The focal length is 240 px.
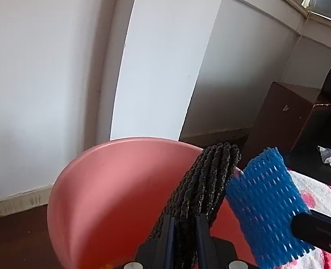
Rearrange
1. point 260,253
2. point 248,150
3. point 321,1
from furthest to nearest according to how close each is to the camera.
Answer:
point 321,1, point 248,150, point 260,253

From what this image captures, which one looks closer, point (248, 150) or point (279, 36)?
point (248, 150)

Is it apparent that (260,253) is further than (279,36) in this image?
No

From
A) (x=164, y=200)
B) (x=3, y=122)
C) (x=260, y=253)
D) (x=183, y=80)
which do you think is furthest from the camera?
(x=183, y=80)

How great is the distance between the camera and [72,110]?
70.0 centimetres

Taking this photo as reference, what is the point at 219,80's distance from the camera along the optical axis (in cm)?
119.4

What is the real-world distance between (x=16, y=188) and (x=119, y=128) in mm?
428

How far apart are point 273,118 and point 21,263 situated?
988mm

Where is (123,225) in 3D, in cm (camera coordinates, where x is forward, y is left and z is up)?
(31.4, 6.0, -12.5)

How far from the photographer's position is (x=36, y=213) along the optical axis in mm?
727

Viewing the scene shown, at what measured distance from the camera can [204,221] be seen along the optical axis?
110mm

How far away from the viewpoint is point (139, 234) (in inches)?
12.96

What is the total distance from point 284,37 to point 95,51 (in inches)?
47.81

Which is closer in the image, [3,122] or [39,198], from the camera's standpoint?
[3,122]

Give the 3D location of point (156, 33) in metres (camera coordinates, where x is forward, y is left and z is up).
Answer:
(0.591, 0.028, 0.265)

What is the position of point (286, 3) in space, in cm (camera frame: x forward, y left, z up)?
(108.7, -65.6, 76.7)

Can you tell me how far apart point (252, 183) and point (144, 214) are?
0.18 metres

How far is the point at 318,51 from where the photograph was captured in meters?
1.27

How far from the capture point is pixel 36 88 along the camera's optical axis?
1.953 feet

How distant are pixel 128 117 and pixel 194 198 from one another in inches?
22.94

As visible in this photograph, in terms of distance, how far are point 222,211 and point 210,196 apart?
0.535 ft

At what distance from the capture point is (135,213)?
0.32 metres

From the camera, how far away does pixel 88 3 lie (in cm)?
54.8
